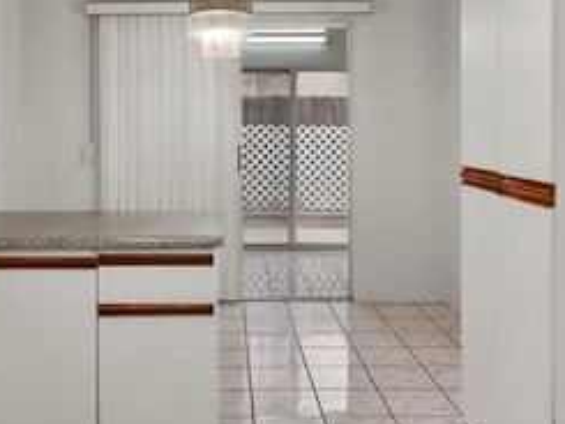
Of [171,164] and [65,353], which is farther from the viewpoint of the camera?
[171,164]

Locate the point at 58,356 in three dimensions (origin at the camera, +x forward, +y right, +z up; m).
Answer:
(2.58, -0.78, -0.49)

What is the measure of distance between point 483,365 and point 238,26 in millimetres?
1747

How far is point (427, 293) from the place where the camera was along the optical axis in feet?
18.5

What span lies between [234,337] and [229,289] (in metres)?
0.85

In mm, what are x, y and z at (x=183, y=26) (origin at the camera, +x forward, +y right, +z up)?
(5230, -731, 1366)

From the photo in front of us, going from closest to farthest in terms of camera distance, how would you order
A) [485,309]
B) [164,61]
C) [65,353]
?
[65,353] → [485,309] → [164,61]

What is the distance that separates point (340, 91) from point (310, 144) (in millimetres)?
655

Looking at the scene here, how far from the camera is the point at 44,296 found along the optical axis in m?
2.55

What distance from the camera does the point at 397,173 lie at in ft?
18.1

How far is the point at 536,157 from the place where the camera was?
250cm

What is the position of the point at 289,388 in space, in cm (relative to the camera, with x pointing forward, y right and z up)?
(389, 2, -88)

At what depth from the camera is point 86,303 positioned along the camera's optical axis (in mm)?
2558

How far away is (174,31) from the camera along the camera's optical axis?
5218mm

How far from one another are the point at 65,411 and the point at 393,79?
3628mm

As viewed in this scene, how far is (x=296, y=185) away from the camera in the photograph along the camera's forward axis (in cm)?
765

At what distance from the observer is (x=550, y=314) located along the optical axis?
2.46m

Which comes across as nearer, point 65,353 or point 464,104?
point 65,353

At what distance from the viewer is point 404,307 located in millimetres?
5517

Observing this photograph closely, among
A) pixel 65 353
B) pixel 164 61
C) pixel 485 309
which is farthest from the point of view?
pixel 164 61

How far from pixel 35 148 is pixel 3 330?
9.91 feet

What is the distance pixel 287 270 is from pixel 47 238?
4426mm

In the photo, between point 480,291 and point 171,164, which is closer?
point 480,291
